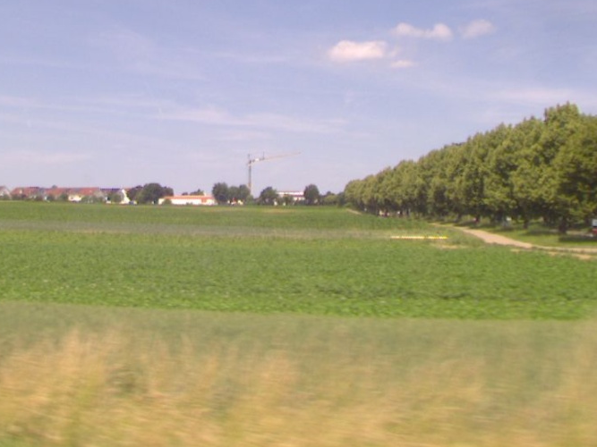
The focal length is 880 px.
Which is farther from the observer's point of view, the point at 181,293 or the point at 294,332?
the point at 181,293

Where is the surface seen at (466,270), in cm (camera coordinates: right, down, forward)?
(679, 182, 3784)

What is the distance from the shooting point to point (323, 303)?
24.8 metres

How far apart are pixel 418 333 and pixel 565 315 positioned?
6656 millimetres

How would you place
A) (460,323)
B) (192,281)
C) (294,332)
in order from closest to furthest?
(294,332) < (460,323) < (192,281)

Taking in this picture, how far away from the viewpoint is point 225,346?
1424cm

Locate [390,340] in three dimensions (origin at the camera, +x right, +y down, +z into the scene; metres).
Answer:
(1.46, 1.85, 14.98)

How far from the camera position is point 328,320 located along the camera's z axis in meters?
19.1

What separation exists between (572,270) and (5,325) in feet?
88.0

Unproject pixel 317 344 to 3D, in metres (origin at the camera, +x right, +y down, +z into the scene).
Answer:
(0.24, 1.80, 13.86)

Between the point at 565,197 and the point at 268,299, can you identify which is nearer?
the point at 268,299

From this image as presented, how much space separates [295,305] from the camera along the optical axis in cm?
2372

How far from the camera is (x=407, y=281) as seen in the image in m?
32.1

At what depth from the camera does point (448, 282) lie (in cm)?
3201

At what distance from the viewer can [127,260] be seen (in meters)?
41.8

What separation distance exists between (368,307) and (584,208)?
50.8 metres

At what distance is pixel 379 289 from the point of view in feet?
94.7

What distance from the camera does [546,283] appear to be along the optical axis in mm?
31199

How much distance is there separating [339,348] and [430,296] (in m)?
14.7

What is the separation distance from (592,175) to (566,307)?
159 ft

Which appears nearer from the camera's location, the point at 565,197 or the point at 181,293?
the point at 181,293

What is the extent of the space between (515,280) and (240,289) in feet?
34.5

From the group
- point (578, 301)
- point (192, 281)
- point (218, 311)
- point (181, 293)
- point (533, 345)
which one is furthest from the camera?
point (192, 281)
